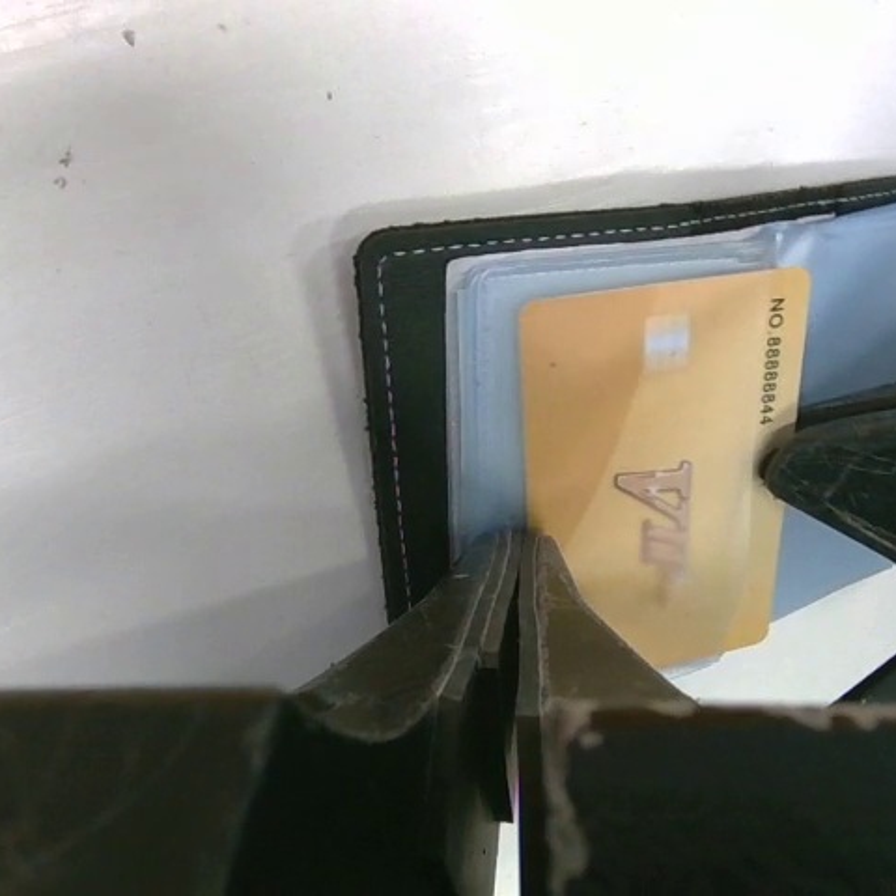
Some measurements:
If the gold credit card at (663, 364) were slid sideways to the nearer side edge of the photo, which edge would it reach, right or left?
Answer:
Right.
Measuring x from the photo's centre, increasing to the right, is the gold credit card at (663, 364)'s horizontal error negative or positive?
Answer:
Positive.
